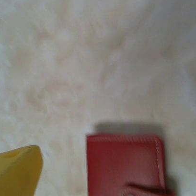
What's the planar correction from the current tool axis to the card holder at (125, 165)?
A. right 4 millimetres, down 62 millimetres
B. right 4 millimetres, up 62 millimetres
A.
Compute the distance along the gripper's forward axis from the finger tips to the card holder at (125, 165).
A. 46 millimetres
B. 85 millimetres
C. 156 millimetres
A.
